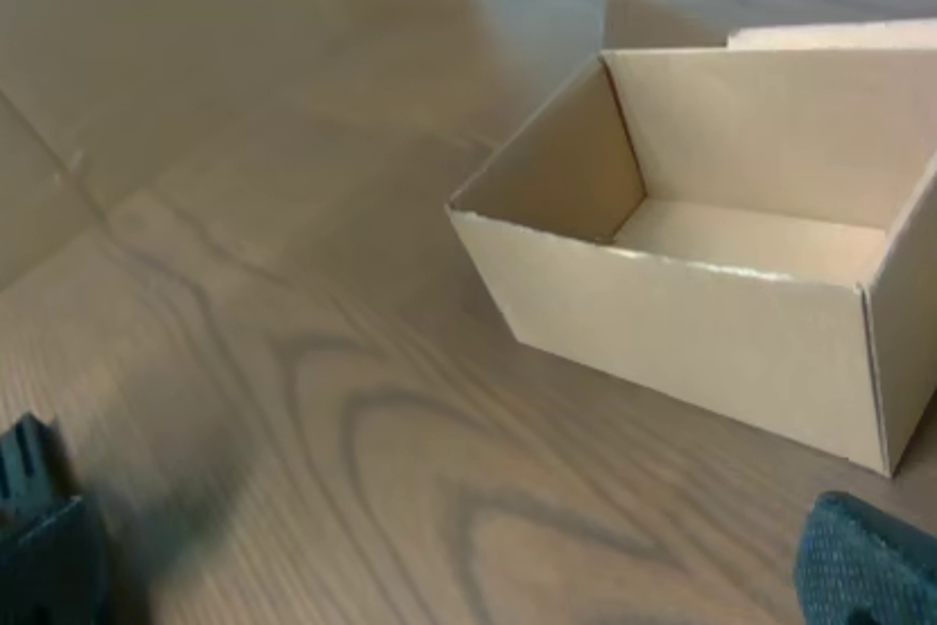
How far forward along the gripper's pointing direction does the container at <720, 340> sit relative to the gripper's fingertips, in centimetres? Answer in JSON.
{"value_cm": 17.2}
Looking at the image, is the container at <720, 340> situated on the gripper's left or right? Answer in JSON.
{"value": "right"}
